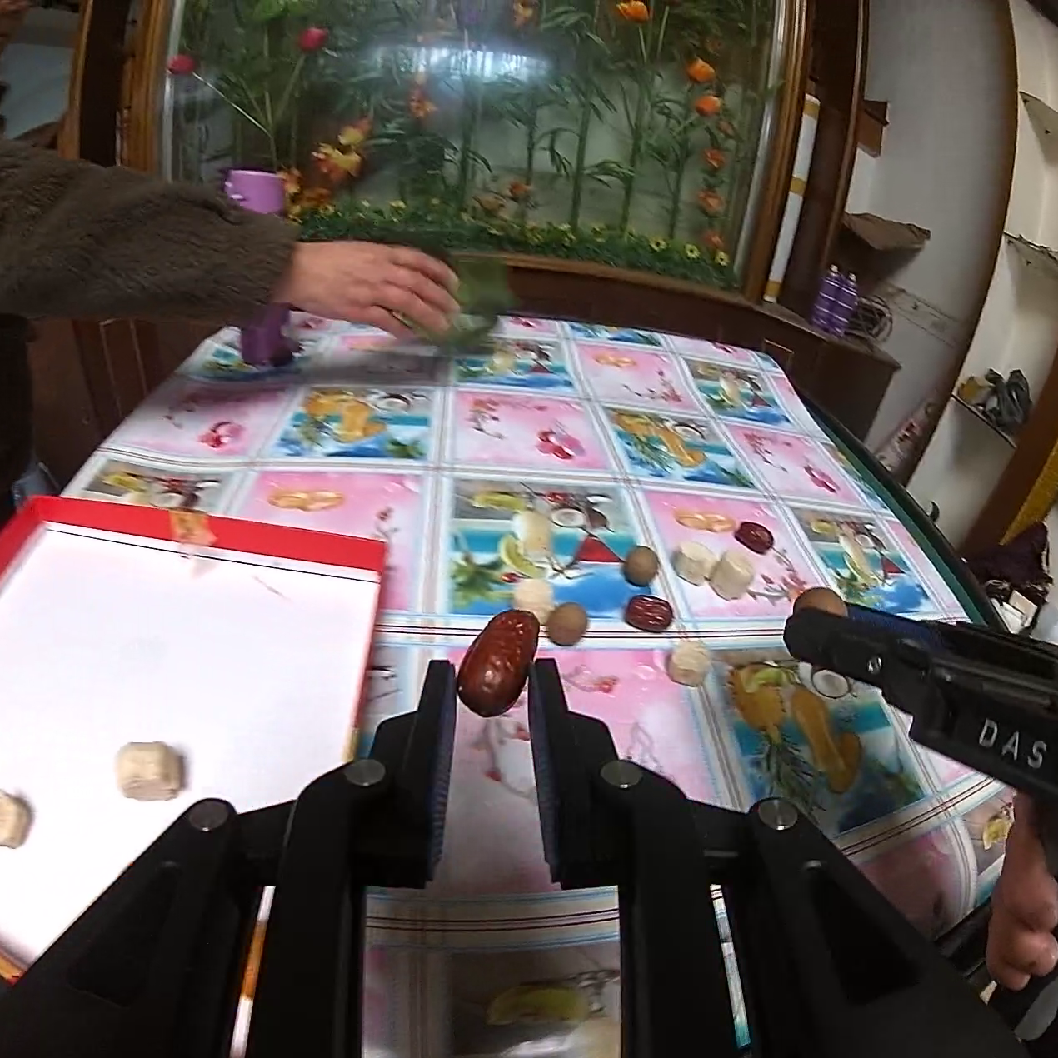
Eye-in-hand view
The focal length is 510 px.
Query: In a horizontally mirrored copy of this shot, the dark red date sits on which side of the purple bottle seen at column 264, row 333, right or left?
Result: Left.
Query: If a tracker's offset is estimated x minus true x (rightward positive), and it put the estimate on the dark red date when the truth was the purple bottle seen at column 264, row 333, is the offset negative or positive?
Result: Positive.
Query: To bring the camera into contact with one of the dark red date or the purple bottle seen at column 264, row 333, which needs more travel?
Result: The purple bottle.
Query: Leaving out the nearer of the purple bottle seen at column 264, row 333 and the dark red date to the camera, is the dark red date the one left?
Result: No.
